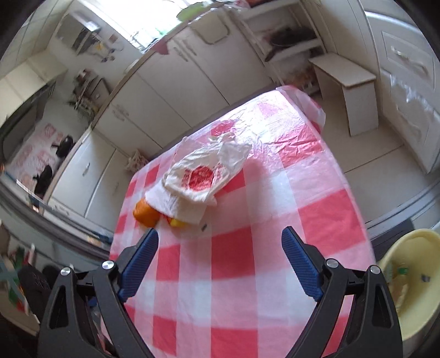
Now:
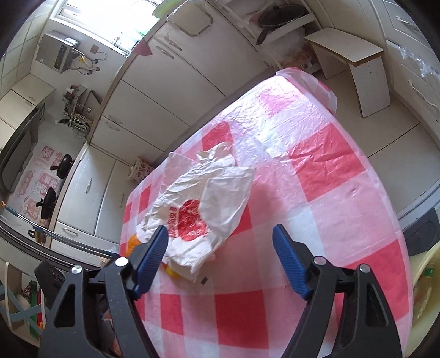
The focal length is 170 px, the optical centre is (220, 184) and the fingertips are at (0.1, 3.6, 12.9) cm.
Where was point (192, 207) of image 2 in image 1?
[202, 171]
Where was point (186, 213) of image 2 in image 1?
[197, 175]
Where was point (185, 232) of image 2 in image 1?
[195, 187]
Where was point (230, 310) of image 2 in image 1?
[224, 247]
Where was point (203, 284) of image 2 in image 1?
[203, 230]
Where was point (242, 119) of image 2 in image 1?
[244, 118]
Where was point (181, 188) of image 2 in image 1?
[195, 157]
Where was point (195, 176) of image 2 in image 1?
[207, 150]
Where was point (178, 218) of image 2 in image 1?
[190, 178]
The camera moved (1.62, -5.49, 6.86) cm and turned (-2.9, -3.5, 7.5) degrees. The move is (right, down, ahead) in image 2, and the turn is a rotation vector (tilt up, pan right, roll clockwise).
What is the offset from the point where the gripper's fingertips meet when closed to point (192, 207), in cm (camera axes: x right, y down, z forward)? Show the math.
Match in image 1: (202, 171)
Lens distortion: small
With the camera's turn undone = (202, 171) rotated by (2.9, 3.5, -7.5) degrees = (210, 164)
Shift in y = 164 - 207 = -43 px
Pixels from centre = 164 - 184 = -20 px
Depth = (focal length * move down - pixels from centre * move ahead) / shift = (170 * (-5.49) - (-20) * 6.86) / (-43) = (-933.3 - (-137.2)) / (-43) = -796.1 / (-43) = 18.5 cm
Right of the camera = (x - centre x) * depth / focal length = (192 - 220) * 18.5 / 170 = -3.0 cm
Down from the camera = (y - centre y) * depth / focal length = (207 - 184) * 18.5 / 170 = 2.5 cm
Offset = (right, down, depth) - fingertips = (-3.0, 2.5, 18.5) - (0.1, 3.6, 12.9) = (-3.1, -1.1, 5.6) cm
Between the fingers? no
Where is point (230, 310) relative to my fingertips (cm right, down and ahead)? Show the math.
Match in image 1: (224, 247)
Lens distortion: too large to triangulate
Depth by eye ~ 12.6 cm
Right of the camera ~ 1.0 cm
Down from the camera ~ 11.7 cm
Offset = (right, down, depth) - fingertips = (1.0, 11.7, 12.6) - (0.1, 3.6, 12.9) = (0.9, 8.1, -0.3) cm
Between the fingers? no
